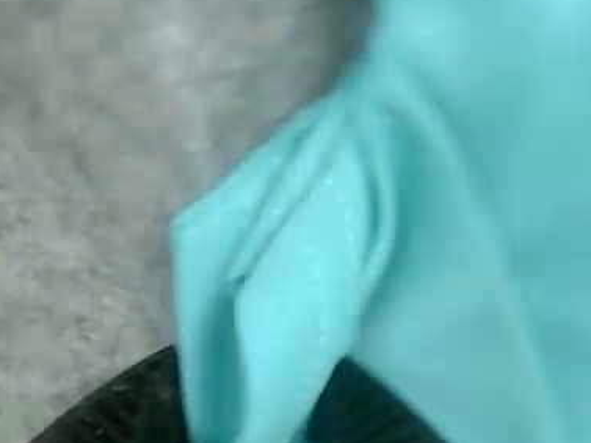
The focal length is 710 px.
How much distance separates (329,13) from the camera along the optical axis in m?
0.098

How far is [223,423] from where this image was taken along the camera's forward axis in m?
0.118

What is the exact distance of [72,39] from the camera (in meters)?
0.097

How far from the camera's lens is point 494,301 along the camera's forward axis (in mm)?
116

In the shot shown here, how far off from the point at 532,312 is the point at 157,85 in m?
0.069

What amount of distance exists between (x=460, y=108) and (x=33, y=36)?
6.0cm

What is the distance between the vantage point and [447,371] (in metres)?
0.120

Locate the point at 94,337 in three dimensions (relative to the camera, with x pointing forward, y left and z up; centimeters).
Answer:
(11.6, 3.4, -1.9)

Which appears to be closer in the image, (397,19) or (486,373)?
(397,19)

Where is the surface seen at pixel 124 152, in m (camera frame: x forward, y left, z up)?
(0.103, 0.025, 0.010)

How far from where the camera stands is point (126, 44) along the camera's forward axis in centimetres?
9.7

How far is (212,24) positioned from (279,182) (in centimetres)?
2.4

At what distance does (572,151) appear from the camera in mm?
107

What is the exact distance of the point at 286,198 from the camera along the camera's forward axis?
0.344 feet

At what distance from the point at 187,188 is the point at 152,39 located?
0.022 m

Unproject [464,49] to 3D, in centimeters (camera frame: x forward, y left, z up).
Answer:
(10.1, -2.3, 2.3)

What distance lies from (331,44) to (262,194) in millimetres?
23

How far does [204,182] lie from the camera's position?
106 millimetres
